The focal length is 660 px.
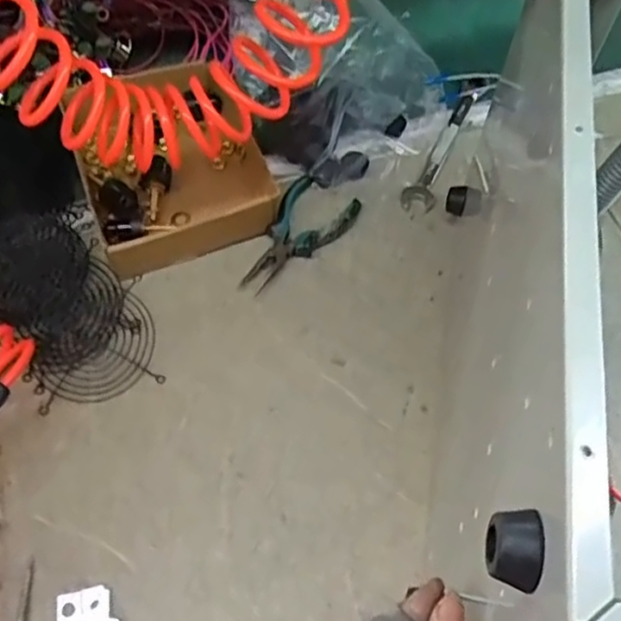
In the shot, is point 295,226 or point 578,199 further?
point 295,226

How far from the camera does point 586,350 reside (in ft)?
0.893

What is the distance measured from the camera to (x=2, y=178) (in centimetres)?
68.3

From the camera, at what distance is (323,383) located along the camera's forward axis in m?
0.606

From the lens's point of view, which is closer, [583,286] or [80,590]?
[583,286]

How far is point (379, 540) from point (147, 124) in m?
0.388

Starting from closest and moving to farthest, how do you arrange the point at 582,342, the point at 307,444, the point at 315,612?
the point at 582,342, the point at 315,612, the point at 307,444

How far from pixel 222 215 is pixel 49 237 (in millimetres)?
177

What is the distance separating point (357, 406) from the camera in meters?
0.595

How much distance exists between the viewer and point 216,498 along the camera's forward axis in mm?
554

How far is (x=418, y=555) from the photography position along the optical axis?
0.524 m

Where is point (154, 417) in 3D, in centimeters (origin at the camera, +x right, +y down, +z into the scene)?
(-13.7, 9.5, 58.3)

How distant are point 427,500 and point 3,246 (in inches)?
18.53

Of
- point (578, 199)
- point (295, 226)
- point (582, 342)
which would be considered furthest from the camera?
point (295, 226)

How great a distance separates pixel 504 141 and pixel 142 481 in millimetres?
536

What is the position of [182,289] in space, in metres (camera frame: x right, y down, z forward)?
(-0.125, -0.021, 0.647)

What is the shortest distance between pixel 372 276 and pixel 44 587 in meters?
0.395

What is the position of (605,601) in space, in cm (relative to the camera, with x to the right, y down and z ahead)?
(9.7, 9.6, 21.9)

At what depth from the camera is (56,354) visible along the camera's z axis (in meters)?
0.607

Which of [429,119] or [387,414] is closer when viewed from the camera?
[387,414]

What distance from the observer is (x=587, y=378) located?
265mm

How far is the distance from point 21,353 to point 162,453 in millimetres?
145

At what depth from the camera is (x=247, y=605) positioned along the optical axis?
1.677 ft
